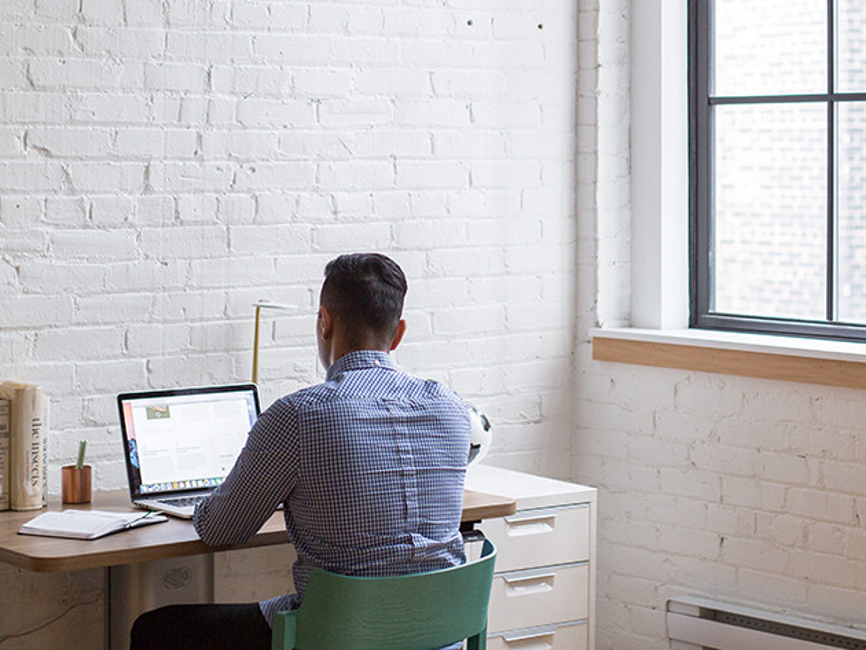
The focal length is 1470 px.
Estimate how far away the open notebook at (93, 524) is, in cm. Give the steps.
Opposite edges: (25, 522), (164, 522)
Real size ≈ 28.6 cm
Size in the image = 164 - 25 = 139 px
Depth = focal length × real size / size in the image = 1470 × 28.6 / 139 = 302.5 cm
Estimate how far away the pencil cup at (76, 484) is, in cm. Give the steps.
Opposite edges: (73, 464), (73, 505)
Real size ≈ 9.3 cm
Size in the image = 505 - 464 = 41 px
Depth = focal length × real size / size in the image = 1470 × 9.3 / 41 = 333.4 cm
